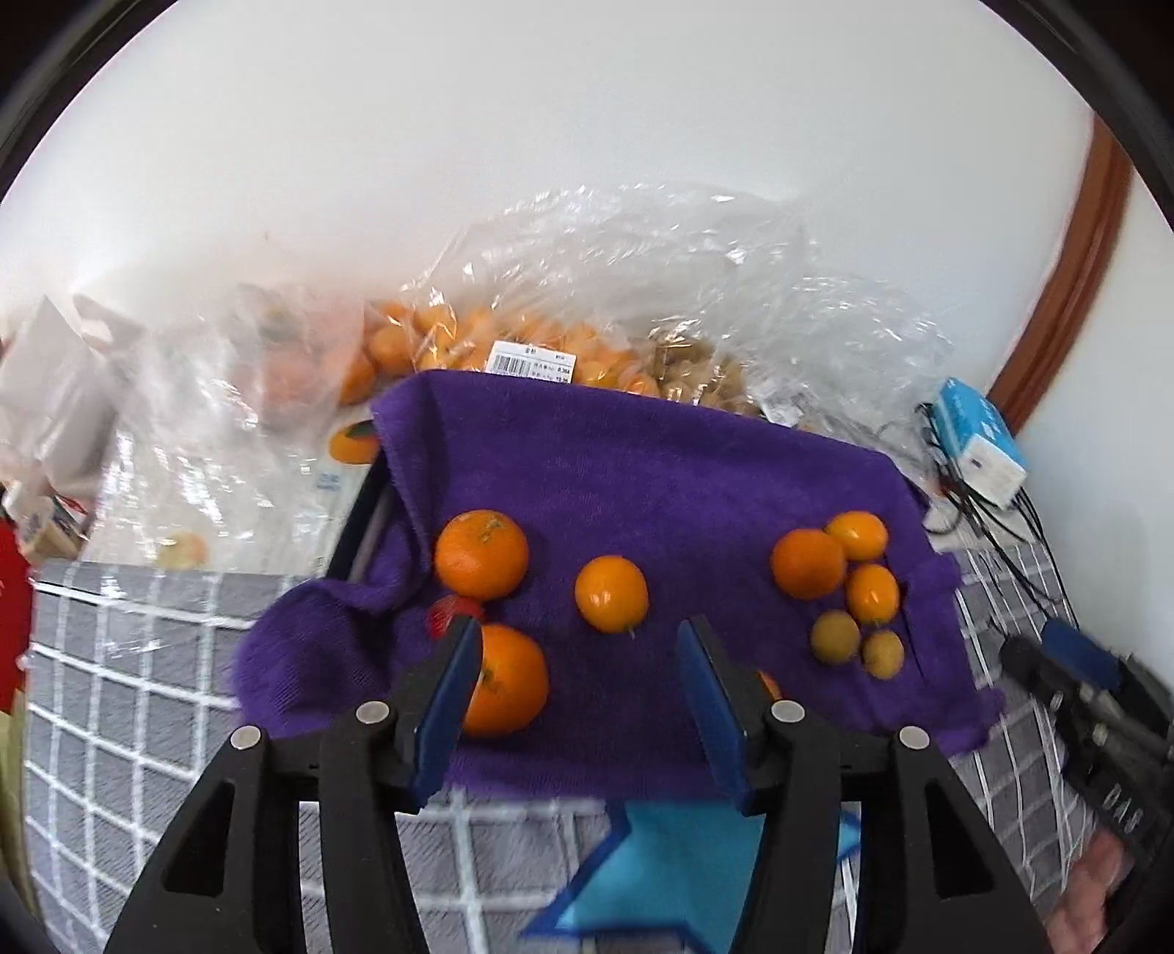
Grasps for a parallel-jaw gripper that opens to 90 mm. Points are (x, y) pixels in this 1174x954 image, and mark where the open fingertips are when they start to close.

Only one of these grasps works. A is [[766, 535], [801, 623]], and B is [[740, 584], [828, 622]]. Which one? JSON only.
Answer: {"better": "A", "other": "slips"}

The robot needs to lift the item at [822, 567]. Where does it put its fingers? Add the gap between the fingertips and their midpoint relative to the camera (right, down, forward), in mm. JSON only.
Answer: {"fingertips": [[752, 564], [836, 595]], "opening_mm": 55, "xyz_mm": [116, 38, 221]}

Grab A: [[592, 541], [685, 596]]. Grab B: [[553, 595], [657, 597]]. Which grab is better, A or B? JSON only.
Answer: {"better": "B", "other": "slips"}

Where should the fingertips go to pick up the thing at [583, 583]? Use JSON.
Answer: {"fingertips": [[552, 578], [663, 630]]}

